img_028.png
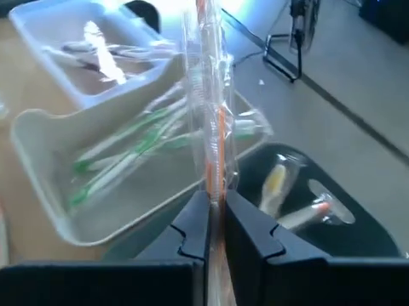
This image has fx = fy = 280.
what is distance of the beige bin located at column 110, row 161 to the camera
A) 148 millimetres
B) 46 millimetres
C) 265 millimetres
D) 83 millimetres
C) 265 millimetres
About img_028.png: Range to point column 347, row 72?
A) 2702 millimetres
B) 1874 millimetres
B) 1874 millimetres
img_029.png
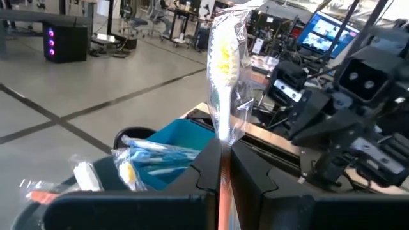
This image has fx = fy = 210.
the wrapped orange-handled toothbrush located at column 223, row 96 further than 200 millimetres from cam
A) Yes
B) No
B) No
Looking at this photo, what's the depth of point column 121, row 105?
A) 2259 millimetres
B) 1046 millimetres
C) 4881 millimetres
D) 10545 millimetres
A) 2259 millimetres
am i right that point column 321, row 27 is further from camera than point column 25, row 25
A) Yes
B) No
B) No
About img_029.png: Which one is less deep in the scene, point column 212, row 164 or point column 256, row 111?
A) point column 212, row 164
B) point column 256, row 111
A) point column 212, row 164
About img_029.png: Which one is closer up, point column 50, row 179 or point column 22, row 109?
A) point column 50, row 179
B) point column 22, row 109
A) point column 50, row 179
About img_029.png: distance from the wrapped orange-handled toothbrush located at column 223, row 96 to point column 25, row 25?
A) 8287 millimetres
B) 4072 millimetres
B) 4072 millimetres
